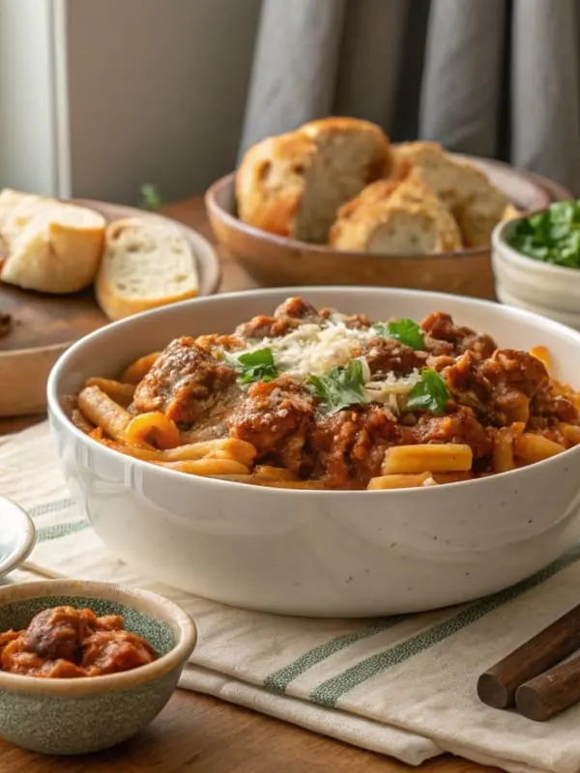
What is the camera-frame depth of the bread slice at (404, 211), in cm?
139.5
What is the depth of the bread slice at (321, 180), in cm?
145.2
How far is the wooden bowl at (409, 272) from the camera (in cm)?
138.2
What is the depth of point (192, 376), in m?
1.080
